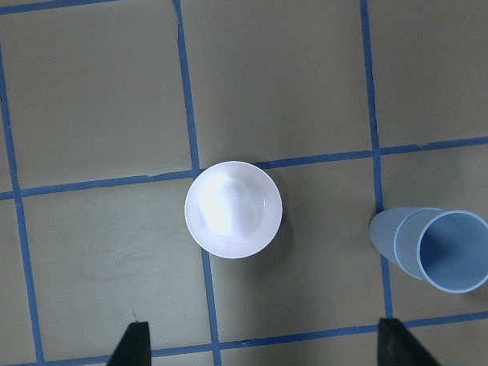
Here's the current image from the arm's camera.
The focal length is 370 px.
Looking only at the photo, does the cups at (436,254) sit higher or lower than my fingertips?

higher

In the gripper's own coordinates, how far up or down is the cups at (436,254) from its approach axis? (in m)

down by 0.044 m

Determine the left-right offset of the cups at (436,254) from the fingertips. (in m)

right by 0.225 m

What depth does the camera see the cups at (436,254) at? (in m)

0.438 m

